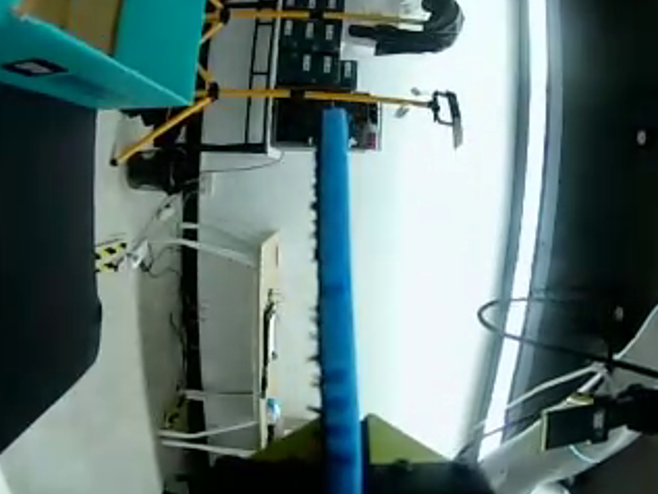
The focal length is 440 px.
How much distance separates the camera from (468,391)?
3.322 meters

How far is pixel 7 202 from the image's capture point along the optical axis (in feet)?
1.292

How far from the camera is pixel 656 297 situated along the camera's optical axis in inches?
94.95

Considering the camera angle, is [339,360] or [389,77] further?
[389,77]

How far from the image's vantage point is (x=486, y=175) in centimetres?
305.6

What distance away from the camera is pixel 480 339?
324.8cm

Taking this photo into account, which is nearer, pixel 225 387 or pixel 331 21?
pixel 331 21

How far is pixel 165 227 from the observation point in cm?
276.1

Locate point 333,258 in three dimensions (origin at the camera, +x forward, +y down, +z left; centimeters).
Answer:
(8.7, 0.2, -0.1)

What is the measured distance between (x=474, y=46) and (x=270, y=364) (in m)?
2.779

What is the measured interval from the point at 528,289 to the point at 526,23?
2054mm

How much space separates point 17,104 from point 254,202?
268.5 centimetres

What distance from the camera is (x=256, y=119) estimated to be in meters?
2.962

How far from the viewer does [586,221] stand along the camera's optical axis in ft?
9.236

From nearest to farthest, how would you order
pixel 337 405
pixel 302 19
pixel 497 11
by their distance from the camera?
pixel 337 405, pixel 302 19, pixel 497 11

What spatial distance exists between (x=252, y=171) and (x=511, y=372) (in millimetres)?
2386

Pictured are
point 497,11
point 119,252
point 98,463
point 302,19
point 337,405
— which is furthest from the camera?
point 497,11

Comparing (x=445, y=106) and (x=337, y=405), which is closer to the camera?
(x=337, y=405)

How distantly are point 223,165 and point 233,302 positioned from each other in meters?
1.021

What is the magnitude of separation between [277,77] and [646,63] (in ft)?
8.809

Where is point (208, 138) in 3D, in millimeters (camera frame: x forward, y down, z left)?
(2983, -781, 861)

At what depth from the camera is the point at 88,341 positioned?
596mm

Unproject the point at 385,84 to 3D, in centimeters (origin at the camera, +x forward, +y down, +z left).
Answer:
(293.4, -115.6, -39.0)
